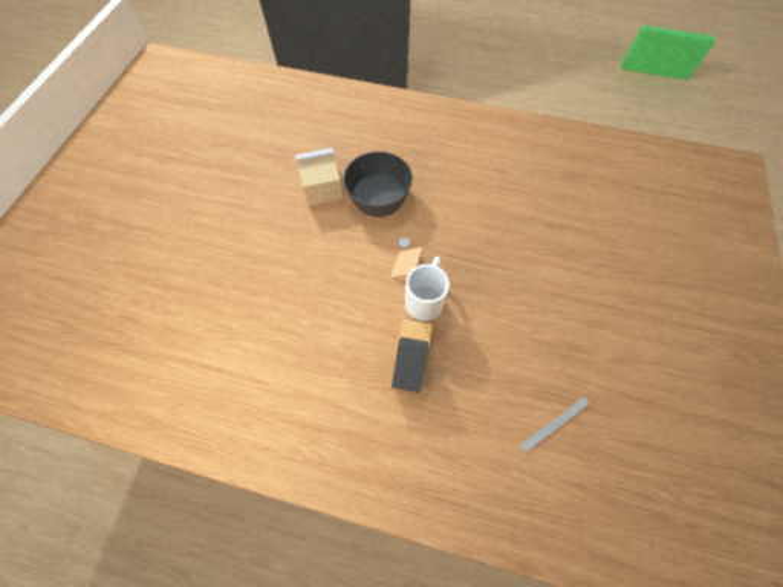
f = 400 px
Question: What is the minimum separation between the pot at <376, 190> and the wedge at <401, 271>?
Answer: 84 millimeters.

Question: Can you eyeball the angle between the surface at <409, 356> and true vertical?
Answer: 59°.

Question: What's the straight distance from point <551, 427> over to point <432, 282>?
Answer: 312 millimeters.

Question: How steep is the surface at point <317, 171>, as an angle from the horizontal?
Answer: 0°.

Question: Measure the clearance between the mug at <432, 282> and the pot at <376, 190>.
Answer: 142 millimeters.

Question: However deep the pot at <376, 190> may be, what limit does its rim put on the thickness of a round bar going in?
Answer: 135 millimeters.

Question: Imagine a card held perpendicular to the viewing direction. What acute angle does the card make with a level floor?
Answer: 25°.

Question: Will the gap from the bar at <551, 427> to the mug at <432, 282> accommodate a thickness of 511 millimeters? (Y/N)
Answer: N.

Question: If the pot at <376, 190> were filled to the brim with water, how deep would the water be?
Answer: 53 millimeters.

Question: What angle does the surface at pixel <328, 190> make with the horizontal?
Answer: 89°.

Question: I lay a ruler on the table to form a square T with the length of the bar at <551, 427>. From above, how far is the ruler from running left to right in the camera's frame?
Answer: 57°.

